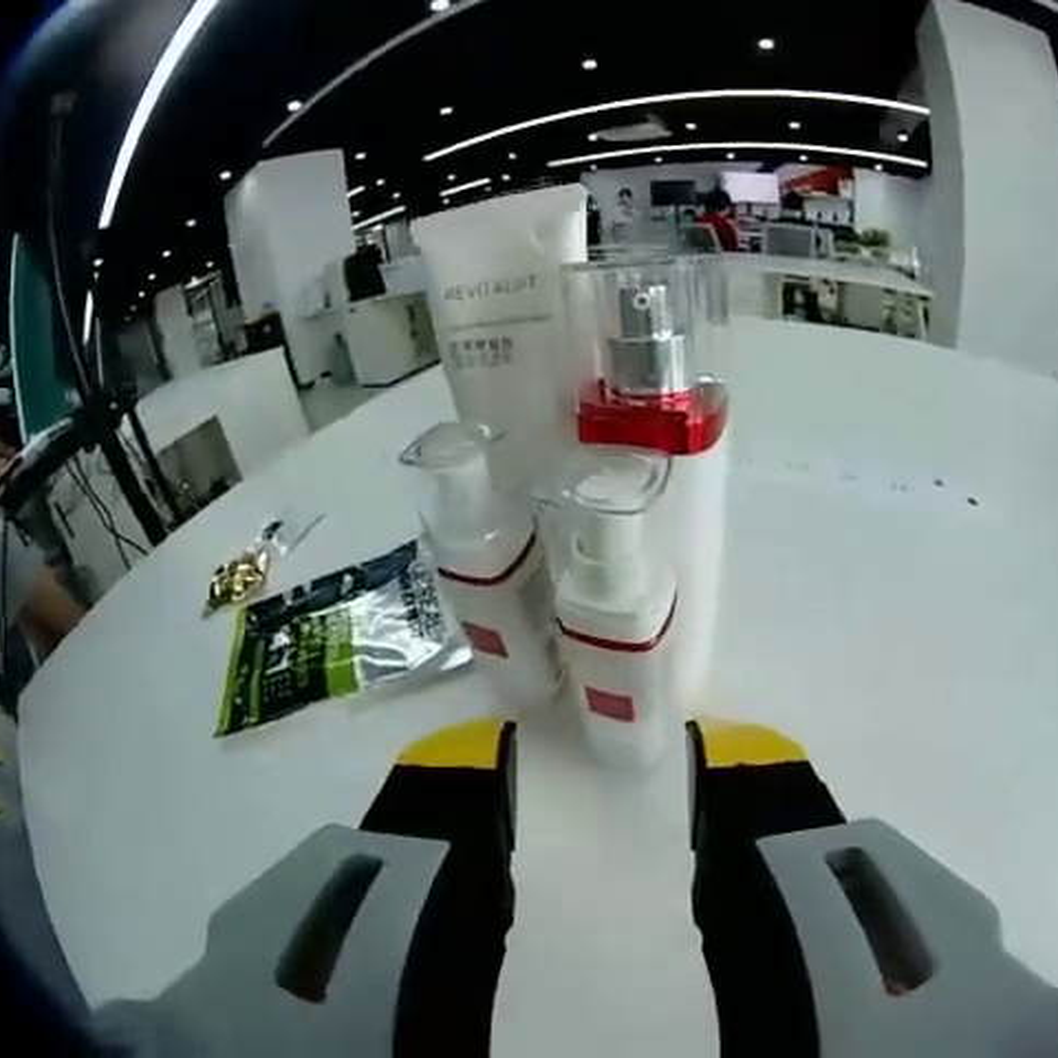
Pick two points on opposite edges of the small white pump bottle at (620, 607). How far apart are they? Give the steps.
True size ≈ 3.1 cm
Opposite edges: (556, 610), (675, 606)
Size in pixels = √((675 − 556)² + (610 − 606)²) = 119 px
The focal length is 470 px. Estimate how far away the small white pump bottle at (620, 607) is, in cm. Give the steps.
Distance from the camera = focal length × true size ÷ size in pixels = 470 × 3.1 ÷ 119 = 12.2 cm
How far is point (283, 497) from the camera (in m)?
0.38
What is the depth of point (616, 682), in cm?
12.3
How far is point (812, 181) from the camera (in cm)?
395.3
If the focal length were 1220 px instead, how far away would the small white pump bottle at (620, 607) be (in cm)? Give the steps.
Distance from the camera = focal length × true size ÷ size in pixels = 1220 × 3.1 ÷ 119 = 31.8 cm
